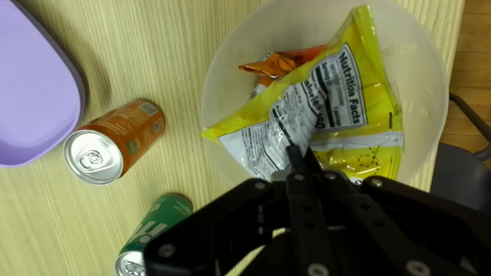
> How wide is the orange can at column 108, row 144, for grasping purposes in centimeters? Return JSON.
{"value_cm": 5.4}
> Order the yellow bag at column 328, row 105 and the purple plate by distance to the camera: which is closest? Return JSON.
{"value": "yellow bag"}
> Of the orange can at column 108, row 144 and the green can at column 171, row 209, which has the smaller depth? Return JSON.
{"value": "orange can"}
